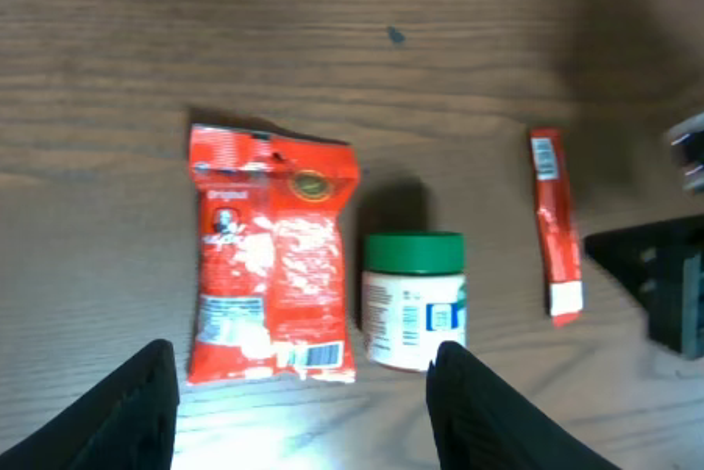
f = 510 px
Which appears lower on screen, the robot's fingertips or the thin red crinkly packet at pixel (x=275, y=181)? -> The robot's fingertips.
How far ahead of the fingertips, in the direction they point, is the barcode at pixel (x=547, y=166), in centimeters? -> 30.2 cm.
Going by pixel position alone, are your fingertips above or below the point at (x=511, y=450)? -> Above.
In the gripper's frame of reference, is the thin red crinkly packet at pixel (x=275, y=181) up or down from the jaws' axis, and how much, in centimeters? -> Down 6.8 cm.
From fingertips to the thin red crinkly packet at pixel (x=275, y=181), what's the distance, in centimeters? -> 23.6 cm.
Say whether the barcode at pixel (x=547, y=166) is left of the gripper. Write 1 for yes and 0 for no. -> 0
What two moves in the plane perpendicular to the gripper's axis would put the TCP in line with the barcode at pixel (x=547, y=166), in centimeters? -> Right 19.9 cm, then down 9.0 cm.
